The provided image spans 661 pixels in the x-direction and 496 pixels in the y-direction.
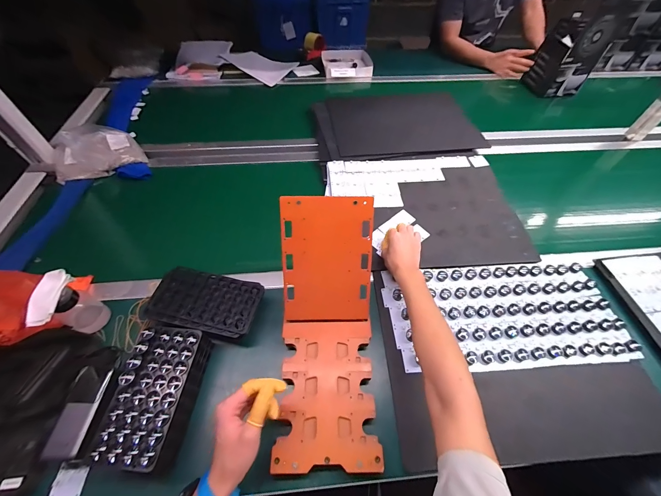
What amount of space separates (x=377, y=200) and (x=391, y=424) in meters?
0.510

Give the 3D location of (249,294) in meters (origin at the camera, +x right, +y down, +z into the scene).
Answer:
(-0.159, 0.091, 0.550)

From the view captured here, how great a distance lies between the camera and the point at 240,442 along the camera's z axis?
0.341 meters

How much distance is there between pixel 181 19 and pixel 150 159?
4.593ft

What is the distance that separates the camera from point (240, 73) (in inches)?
45.73

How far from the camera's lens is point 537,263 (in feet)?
2.144

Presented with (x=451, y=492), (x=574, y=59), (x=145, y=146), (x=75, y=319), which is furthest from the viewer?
(x=574, y=59)

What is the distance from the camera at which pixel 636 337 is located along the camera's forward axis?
21.97 inches

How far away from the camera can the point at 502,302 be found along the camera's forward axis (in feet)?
1.977

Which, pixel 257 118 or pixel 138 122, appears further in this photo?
pixel 257 118

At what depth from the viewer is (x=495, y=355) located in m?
0.540

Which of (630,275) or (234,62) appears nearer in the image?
(630,275)

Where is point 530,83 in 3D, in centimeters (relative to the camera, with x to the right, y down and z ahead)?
(82.0, -67.5, 114.8)

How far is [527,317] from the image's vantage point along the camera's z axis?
0.580 metres

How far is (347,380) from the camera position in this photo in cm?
48.4

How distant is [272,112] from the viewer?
122.0 centimetres

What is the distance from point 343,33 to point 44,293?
2.316 meters

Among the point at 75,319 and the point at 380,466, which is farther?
the point at 75,319

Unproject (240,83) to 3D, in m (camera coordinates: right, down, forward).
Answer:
(-0.378, -0.695, 1.180)

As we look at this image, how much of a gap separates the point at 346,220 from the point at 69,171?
0.852m

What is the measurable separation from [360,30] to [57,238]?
222.0 centimetres

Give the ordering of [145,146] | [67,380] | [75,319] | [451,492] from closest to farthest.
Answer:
1. [451,492]
2. [67,380]
3. [75,319]
4. [145,146]

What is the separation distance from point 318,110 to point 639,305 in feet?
3.179
